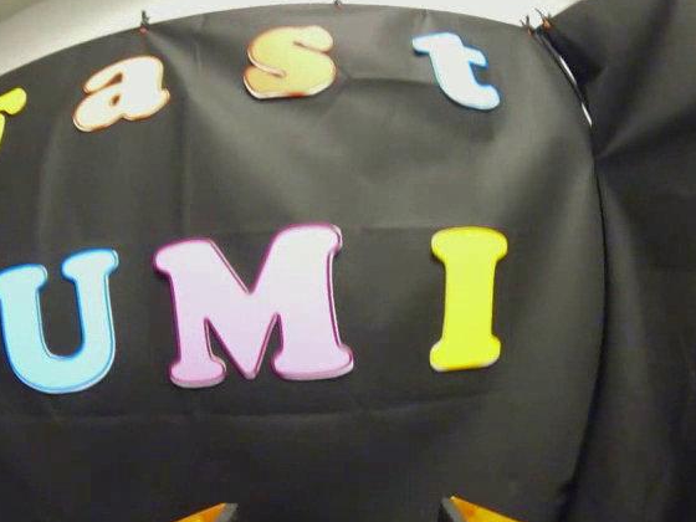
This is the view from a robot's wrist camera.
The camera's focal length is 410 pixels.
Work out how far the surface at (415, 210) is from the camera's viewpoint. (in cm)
78.9
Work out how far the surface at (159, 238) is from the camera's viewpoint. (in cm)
72.0
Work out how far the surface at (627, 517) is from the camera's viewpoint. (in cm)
59.1
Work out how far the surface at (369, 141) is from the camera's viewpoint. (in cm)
79.6
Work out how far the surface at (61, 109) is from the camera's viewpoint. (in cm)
71.0
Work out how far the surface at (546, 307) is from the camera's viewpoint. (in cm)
80.4
